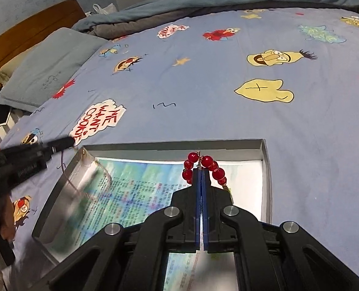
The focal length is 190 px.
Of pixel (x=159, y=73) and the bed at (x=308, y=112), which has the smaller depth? the bed at (x=308, y=112)
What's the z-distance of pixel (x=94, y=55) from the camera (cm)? 86.2 centimetres
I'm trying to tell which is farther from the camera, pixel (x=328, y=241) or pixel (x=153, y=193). pixel (x=153, y=193)
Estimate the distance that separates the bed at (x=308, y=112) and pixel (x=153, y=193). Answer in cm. 23.7 centimetres
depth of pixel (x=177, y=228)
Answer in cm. 7.7 centimetres
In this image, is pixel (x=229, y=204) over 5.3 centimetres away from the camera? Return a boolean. true
